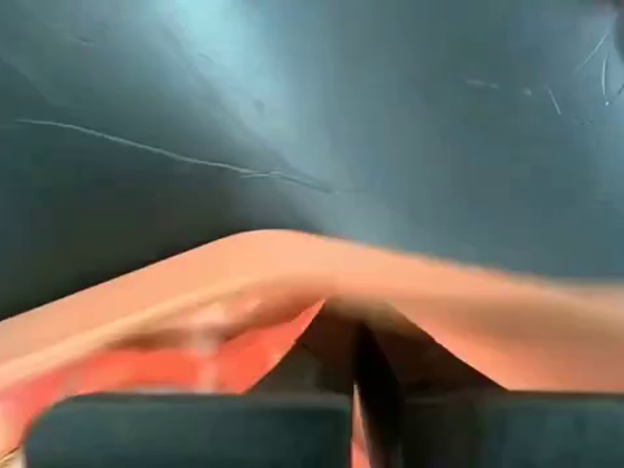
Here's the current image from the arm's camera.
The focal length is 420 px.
How much distance separates the camera from the point at (99, 38)? I need it in cm. A rough figure will do. Just the number.
Answer:
12
Taking depth into account, what's the distance between the point at (225, 20) and the point at (462, 450)? I need it in cm. A rough figure will do. Just the number.
Answer:
13
Compute the norm of the vector from the point at (217, 219) to the point at (590, 433). I need it in cm. A rough figure will do. Just the number.
Answer:
12
What's the camera depth reading for the point at (590, 433)? I need it in cm. A rough figure will do. Just the number.
Answer:
4
Between the point at (217, 219) and the point at (462, 450), which is further from where the shot was taken?
Answer:
point at (217, 219)
